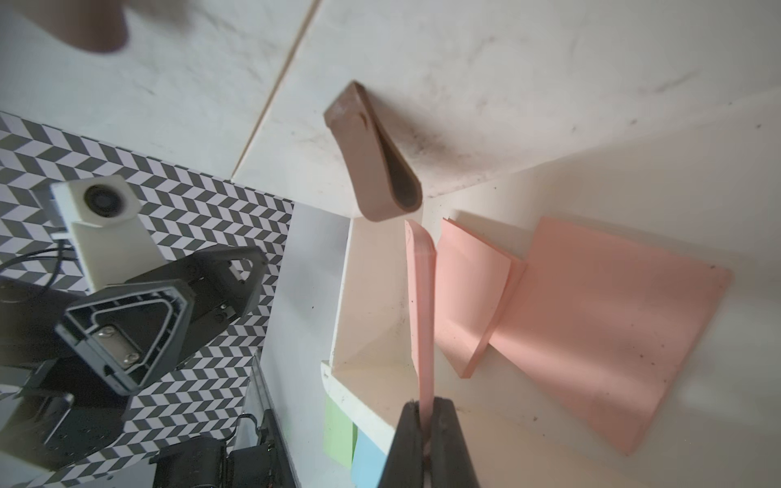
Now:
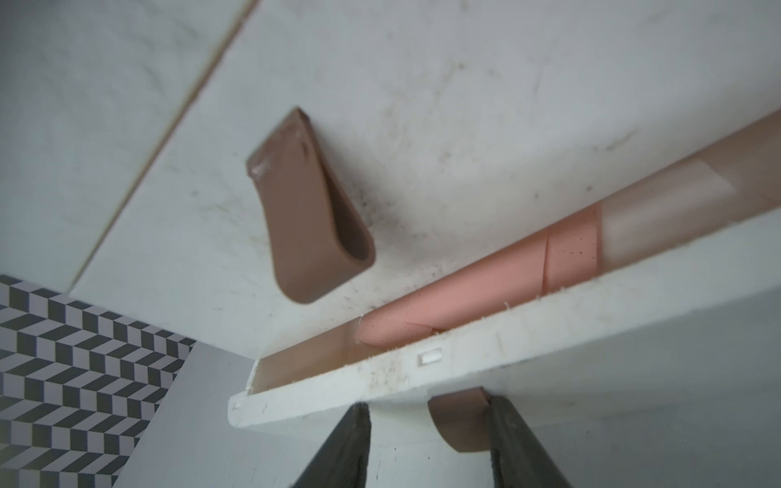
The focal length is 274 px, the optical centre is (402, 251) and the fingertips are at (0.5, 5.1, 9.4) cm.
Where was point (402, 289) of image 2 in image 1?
[452, 187]
